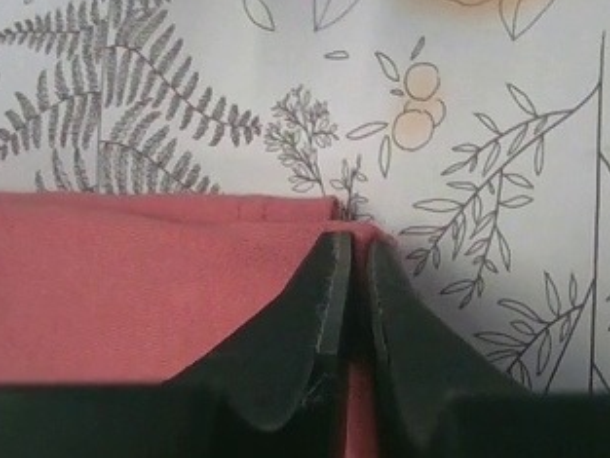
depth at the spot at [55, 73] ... 211 millimeters
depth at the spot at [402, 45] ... 163 millimeters
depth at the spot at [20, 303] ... 184 millimeters
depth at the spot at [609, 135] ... 143 millimeters
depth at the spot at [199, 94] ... 188 millimeters
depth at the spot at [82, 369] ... 177 millimeters
